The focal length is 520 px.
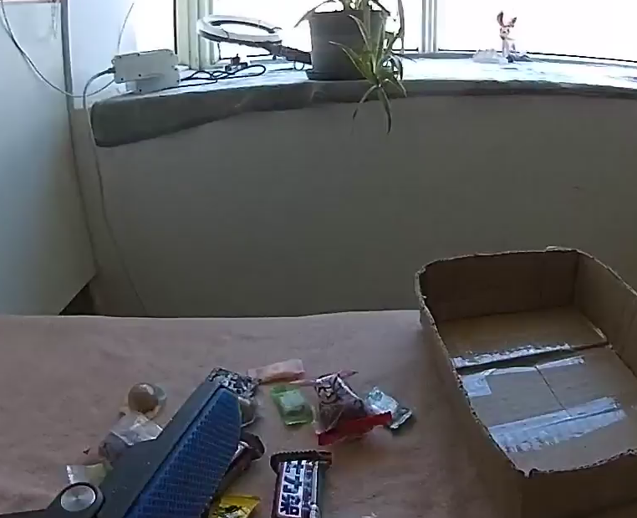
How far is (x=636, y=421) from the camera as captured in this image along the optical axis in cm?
30.8

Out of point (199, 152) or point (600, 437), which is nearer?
point (600, 437)

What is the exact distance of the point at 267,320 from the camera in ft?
1.700

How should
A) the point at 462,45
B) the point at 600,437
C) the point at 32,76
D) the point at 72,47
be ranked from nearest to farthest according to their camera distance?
1. the point at 600,437
2. the point at 32,76
3. the point at 72,47
4. the point at 462,45

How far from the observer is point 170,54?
0.896 metres

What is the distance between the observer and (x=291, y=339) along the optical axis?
48.0cm

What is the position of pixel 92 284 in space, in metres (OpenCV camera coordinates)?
(-0.469, 0.052, 0.986)

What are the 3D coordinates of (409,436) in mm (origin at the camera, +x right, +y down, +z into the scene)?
(60, 126, 347)

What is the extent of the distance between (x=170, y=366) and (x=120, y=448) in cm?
13.7

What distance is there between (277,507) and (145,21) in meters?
1.328

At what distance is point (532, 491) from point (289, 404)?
0.210m

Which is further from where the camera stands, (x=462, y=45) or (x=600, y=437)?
(x=462, y=45)

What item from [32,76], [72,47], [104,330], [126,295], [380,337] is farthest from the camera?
[126,295]

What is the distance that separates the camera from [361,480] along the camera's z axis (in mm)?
316

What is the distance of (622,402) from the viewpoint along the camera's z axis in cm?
33.1

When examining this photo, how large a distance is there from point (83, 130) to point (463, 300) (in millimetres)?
752

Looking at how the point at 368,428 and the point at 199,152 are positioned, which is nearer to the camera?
the point at 368,428

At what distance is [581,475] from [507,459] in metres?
0.040

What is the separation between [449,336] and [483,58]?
3.660ft

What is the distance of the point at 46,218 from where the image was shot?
0.811 meters

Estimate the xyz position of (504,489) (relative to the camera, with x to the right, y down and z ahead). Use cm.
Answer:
(9.5, 12.7, 24.8)

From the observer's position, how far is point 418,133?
2.626ft

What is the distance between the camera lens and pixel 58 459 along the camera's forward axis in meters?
0.349
